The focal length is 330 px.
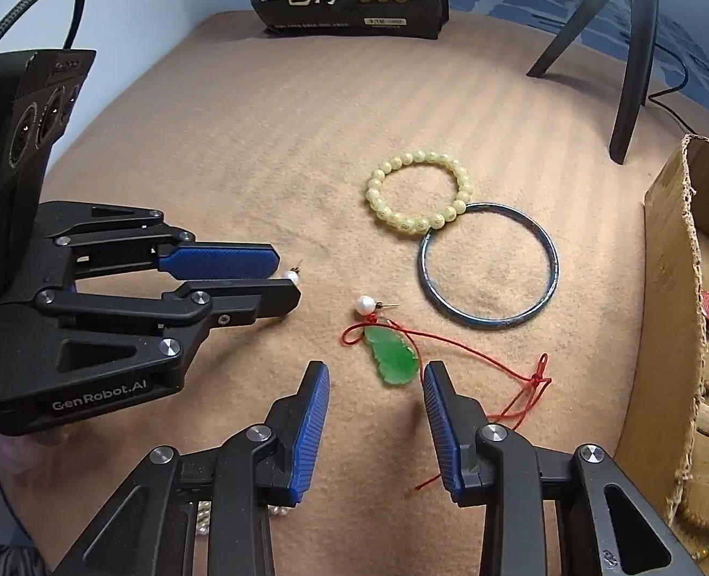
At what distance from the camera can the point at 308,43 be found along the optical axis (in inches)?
12.10

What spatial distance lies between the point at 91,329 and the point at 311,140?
0.185m

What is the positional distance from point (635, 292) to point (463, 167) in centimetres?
12.3

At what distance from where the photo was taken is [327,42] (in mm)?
301

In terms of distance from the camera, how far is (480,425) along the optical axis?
81mm

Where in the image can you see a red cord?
(483, 353)

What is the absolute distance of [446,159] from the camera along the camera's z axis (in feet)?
0.597

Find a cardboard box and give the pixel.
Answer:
(675, 271)

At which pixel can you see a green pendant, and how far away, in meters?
[392,360], 0.140 meters

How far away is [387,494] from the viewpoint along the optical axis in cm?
11.6

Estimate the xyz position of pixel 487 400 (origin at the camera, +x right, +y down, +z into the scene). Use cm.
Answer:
(5.5, 4.7, 12.5)

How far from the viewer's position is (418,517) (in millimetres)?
109

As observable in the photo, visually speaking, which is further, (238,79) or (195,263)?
(238,79)

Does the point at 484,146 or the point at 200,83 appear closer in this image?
the point at 484,146

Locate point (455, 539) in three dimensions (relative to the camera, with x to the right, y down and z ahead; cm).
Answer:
(3.9, 10.2, 10.2)

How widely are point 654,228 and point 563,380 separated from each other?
0.102 m

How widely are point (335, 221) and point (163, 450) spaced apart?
142 mm

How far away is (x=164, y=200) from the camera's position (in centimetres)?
22.0

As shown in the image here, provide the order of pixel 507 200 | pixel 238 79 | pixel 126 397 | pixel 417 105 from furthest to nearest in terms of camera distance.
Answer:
1. pixel 238 79
2. pixel 417 105
3. pixel 507 200
4. pixel 126 397

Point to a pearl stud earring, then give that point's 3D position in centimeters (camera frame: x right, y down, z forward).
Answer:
(365, 302), at (0.5, 0.6, 14.9)

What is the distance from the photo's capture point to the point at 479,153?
18.7 centimetres
